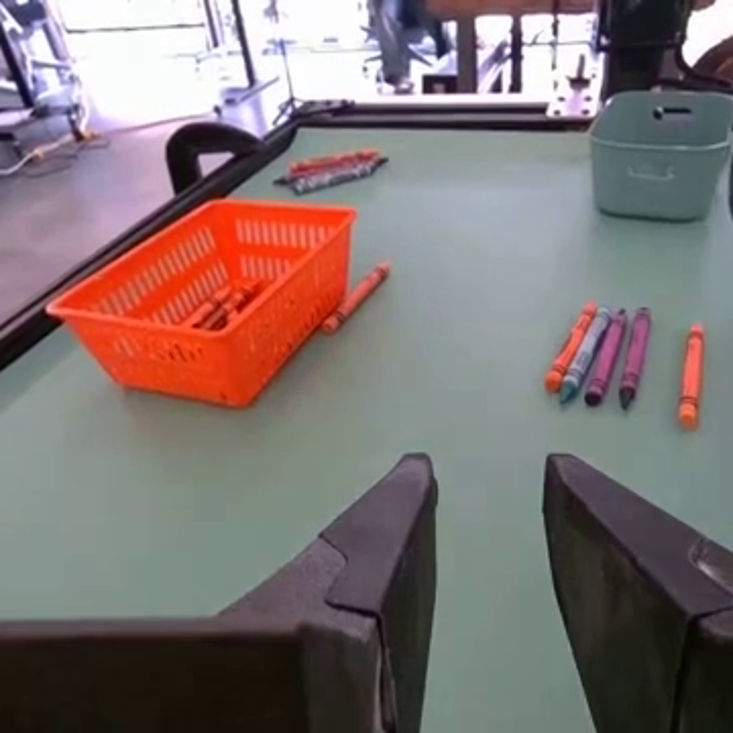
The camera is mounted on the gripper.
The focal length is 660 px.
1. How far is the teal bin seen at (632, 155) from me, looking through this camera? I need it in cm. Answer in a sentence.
In this image, the depth of the teal bin seen at (632, 155) is roughly 47.6 cm.
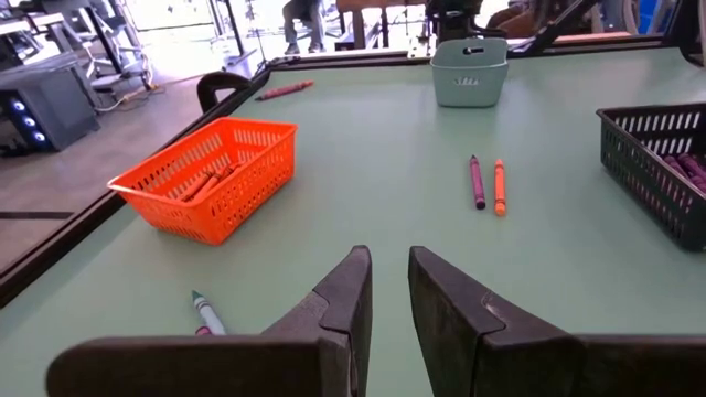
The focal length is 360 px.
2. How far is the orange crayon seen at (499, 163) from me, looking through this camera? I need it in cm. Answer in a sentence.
In this image, the depth of the orange crayon seen at (499, 163) is roughly 38.6 cm.
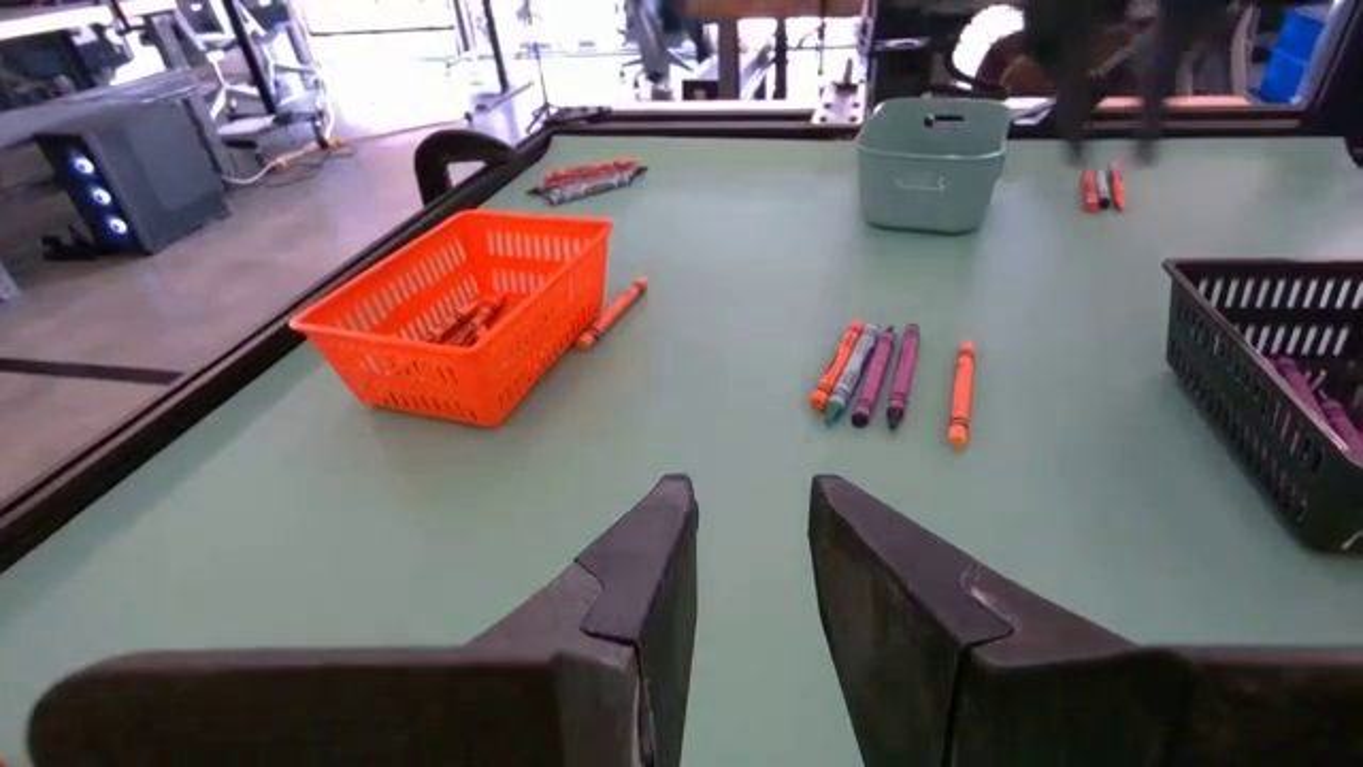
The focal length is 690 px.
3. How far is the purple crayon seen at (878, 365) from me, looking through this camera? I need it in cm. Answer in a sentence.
In this image, the depth of the purple crayon seen at (878, 365) is roughly 35.9 cm.
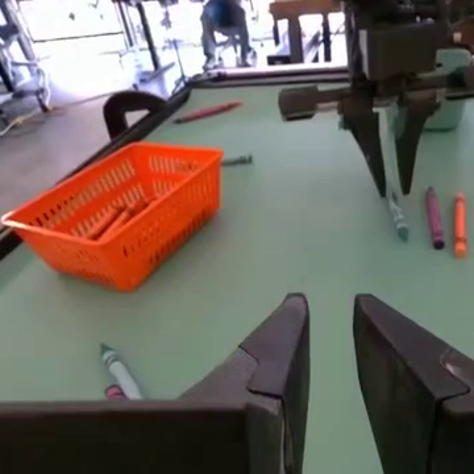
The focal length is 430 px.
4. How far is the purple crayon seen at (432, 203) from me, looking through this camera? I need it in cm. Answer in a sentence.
In this image, the depth of the purple crayon seen at (432, 203) is roughly 39.2 cm.
